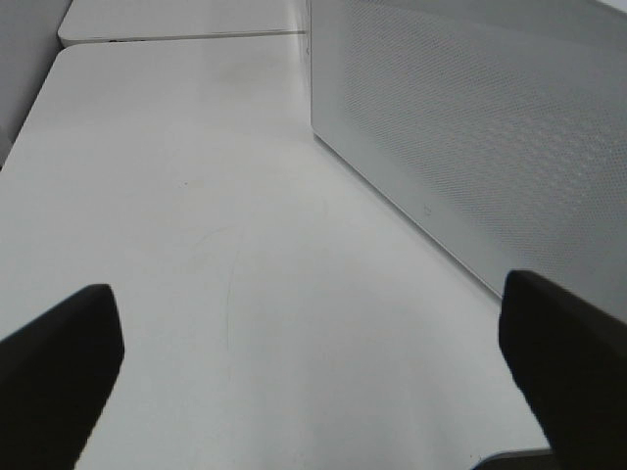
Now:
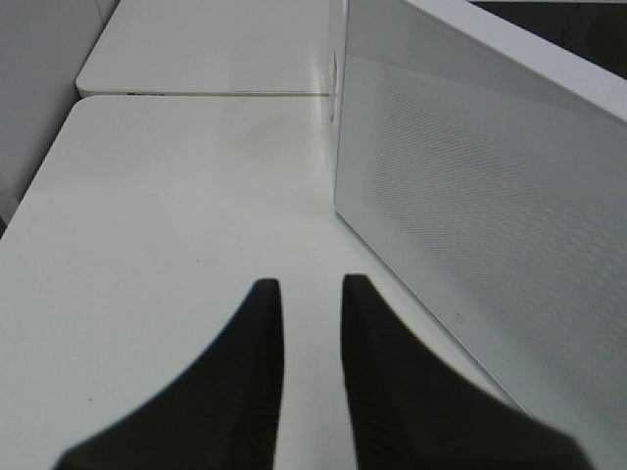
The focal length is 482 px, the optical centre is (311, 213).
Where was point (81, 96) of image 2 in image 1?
[64, 45]
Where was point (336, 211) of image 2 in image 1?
[314, 134]
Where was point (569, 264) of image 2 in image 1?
[512, 134]
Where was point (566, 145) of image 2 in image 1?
[501, 16]
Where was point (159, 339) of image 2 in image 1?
[153, 251]
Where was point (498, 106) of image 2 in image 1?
out of view
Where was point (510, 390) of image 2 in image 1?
[475, 273]
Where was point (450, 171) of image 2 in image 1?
[408, 67]
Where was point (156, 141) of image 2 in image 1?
[139, 82]
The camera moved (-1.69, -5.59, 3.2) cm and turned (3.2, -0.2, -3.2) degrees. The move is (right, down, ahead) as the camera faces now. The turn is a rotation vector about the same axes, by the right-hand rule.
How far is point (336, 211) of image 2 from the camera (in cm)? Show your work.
Same point in image 1: (314, 134)
Lens distortion: small
With the camera's turn undone = (314, 134) rotated by (-3.2, 0.2, 3.2) degrees = (319, 162)
Parallax in y = 162 - 211 = -49 px
Pixels from centre = 162 - 213 = -51 px
Depth = (focal length * move down - pixels from centre * move ahead) / parallax = (482 * (-5.59) - (-51) * 3.2) / (-49) = (-2694.38 - (-163.2)) / (-49) = -2531.18 / (-49) = 51.7 cm
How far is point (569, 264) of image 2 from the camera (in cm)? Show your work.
Same point in image 1: (512, 134)
Lens distortion: small
With the camera's turn undone = (512, 134) rotated by (-3.2, 0.2, 3.2) degrees = (516, 173)
Parallax in y = 173 - 264 = -91 px
Pixels from centre = 173 - 213 = -40 px
Depth = (focal length * move down - pixels from centre * move ahead) / parallax = (482 * (-5.59) - (-40) * 3.2) / (-91) = (-2694.38 - (-128)) / (-91) = -2566.38 / (-91) = 28.2 cm
